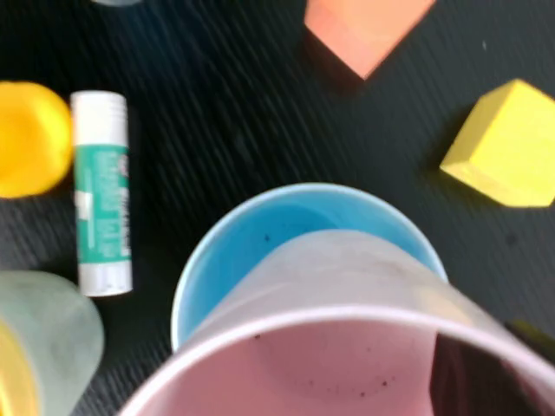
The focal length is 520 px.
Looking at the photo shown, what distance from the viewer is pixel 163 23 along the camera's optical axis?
0.224m

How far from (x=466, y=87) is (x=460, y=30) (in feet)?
0.079

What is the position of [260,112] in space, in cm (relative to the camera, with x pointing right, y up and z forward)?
(-0.4, 4.4, 22.5)

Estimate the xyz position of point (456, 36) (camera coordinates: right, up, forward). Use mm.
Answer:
(79, 75, 224)

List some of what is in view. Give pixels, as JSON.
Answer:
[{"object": "blue cup", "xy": [260, 251]}, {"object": "pink cup", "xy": [347, 363]}]

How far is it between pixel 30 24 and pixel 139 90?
0.176 feet

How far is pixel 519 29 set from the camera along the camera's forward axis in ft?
0.735

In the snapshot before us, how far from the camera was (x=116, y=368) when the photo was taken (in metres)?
0.228

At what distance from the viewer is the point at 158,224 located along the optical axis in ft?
0.741

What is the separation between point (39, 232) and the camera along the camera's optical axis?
0.230m

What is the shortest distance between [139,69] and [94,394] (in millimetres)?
142

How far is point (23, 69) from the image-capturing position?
22.5cm

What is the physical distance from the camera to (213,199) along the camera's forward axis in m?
0.225

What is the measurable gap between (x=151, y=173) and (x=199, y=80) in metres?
0.045

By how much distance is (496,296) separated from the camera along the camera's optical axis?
22.9 centimetres
